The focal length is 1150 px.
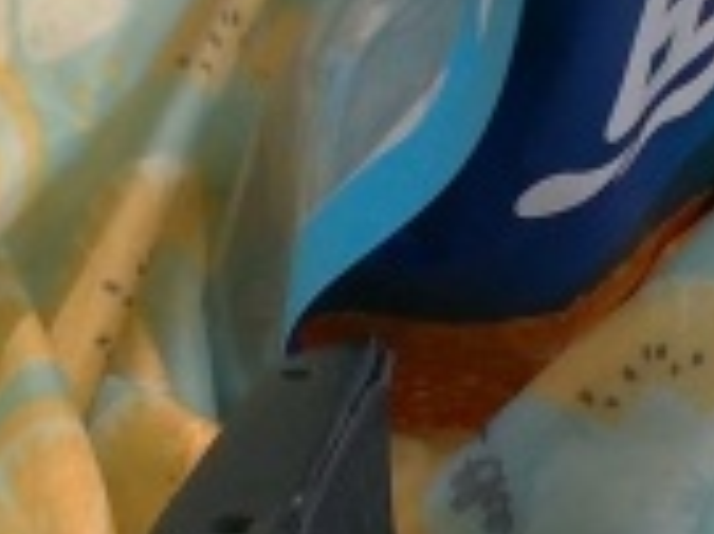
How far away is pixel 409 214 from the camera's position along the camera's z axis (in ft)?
0.339

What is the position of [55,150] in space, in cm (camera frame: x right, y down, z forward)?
(-3.7, -1.4, 15.8)

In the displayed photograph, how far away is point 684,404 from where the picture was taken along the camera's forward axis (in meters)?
0.125

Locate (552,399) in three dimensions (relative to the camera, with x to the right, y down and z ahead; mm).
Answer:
(23, 15, 132)

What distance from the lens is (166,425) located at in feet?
0.546

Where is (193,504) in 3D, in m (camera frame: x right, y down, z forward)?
(-0.011, 0.016, 0.080)

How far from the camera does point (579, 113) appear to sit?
0.104 m

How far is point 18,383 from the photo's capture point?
14.8 centimetres

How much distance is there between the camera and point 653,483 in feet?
0.398

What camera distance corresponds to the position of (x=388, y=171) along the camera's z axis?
0.103 meters

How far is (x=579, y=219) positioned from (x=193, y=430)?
2.84 inches

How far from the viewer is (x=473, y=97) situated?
0.321 ft

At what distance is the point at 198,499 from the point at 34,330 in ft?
0.261

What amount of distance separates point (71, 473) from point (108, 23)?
6.3 cm

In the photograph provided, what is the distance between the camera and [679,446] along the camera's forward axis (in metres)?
0.122
